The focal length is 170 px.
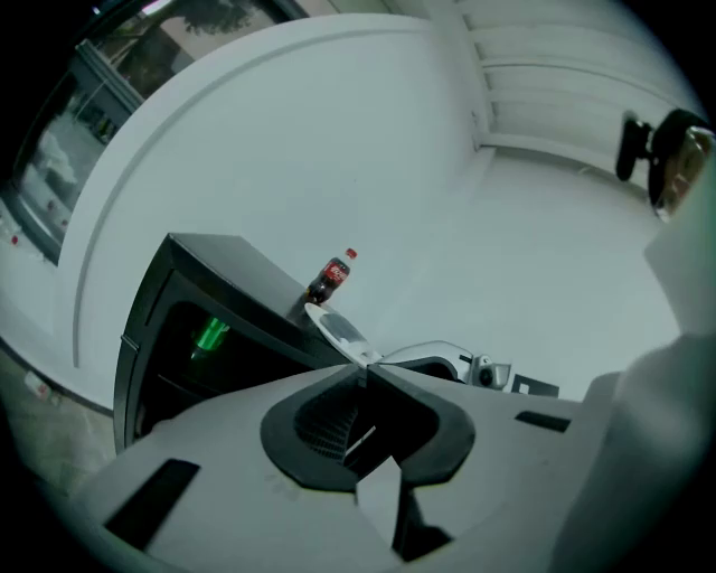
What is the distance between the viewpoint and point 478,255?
678 mm

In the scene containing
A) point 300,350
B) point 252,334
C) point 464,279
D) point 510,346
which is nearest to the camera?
point 252,334

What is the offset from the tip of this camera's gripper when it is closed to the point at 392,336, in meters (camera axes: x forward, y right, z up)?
(0.574, 0.121, -0.169)

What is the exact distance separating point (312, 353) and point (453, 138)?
4.217ft

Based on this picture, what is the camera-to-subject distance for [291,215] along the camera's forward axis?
1.465 feet

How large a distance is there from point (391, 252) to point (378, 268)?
9.4 cm

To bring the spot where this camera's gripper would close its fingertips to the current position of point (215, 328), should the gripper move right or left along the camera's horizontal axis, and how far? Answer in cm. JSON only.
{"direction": "left", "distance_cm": 23.7}

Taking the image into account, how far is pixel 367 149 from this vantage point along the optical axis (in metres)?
0.50

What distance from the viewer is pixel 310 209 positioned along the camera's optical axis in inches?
18.65

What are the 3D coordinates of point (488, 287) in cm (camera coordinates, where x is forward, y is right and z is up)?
(60.6, 52.7, -1.5)

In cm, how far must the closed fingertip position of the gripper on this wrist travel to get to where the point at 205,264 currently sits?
14.4

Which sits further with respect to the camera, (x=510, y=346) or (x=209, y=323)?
(x=510, y=346)

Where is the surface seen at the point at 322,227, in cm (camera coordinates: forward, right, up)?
(51.7, -12.3, 17.8)

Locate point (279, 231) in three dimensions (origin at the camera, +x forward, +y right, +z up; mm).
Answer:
(441, -233, 148)

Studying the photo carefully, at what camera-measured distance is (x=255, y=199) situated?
1.221 ft

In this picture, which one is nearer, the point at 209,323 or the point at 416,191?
the point at 209,323

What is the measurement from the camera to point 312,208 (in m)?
0.48

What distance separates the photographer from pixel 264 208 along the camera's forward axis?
1.296 feet

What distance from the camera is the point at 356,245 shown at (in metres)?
0.62

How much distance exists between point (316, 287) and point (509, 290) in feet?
2.39

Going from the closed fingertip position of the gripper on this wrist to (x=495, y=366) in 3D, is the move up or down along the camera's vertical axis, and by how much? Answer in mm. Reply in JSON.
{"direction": "down", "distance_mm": 29}

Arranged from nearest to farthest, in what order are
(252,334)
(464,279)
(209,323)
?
(252,334), (209,323), (464,279)

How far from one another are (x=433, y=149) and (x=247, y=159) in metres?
0.84

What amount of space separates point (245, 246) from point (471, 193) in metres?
1.15

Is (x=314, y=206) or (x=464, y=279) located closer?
(x=314, y=206)

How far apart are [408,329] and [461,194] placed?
85.3 cm

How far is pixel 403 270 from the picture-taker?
0.80m
